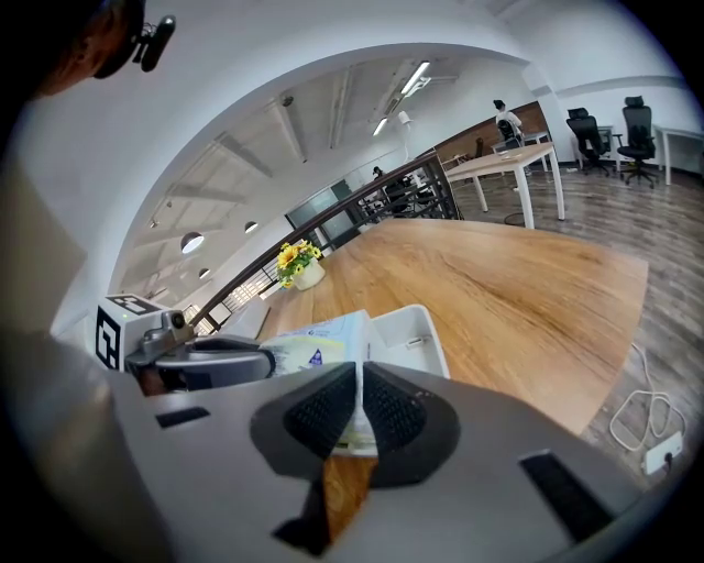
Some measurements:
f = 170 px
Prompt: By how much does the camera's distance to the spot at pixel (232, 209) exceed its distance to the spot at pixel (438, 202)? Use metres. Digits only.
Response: 3.64

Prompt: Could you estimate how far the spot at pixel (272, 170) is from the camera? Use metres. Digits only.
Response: 4.89

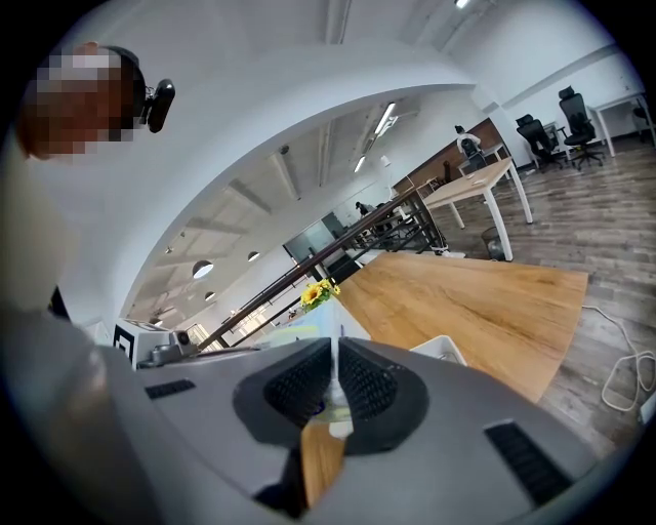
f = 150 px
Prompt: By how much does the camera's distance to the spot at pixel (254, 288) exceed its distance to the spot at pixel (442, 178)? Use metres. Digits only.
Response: 2.41

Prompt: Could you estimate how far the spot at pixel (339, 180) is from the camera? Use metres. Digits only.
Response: 6.30

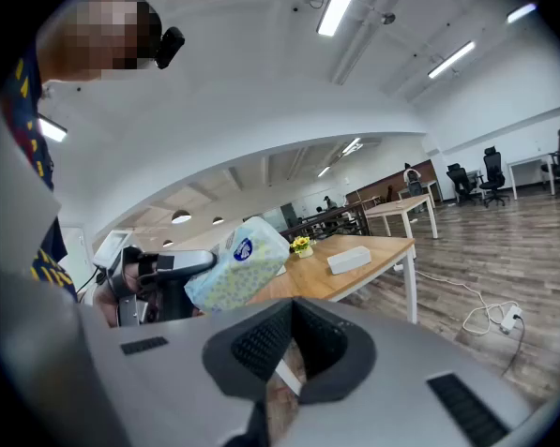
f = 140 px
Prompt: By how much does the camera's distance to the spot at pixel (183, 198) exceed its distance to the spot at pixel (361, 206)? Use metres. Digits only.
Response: 3.22

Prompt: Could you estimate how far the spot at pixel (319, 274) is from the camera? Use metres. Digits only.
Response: 0.76

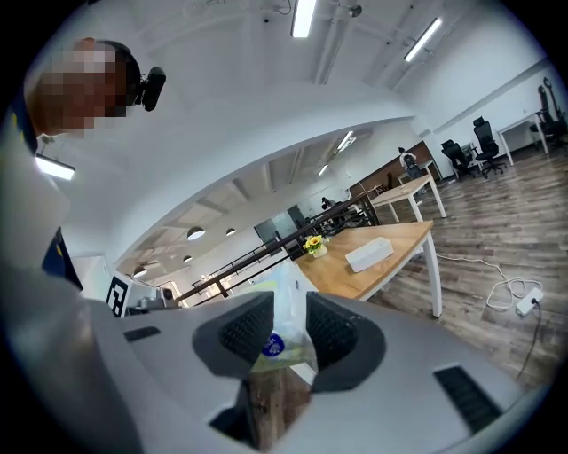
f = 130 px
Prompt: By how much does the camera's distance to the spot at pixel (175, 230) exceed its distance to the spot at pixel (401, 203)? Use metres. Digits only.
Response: 1.22

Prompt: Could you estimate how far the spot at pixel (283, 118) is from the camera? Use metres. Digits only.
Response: 1.85

